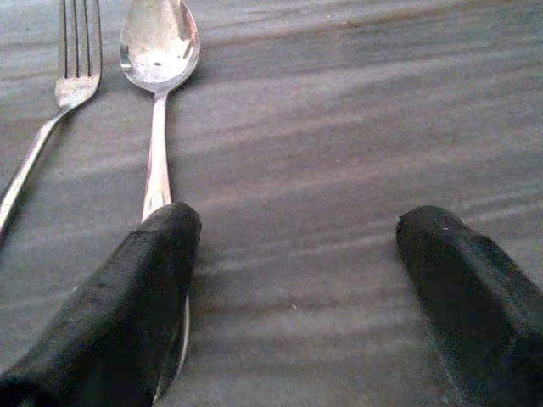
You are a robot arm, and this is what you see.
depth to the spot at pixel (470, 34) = 156 millimeters
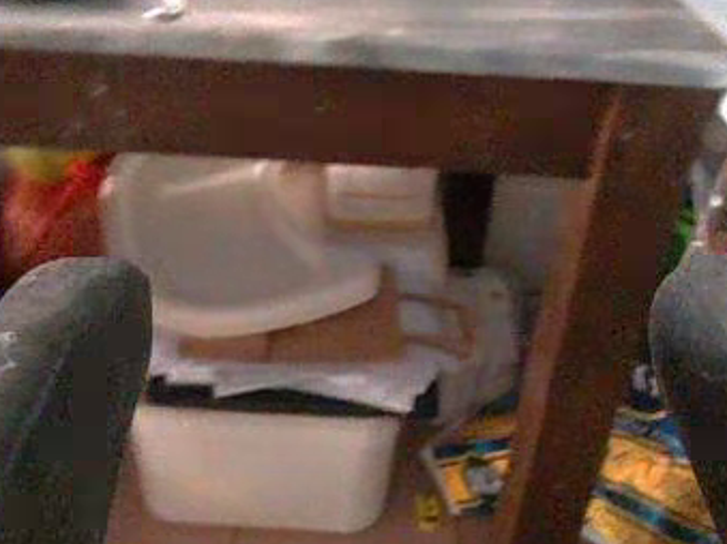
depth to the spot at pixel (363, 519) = 1059 millimeters
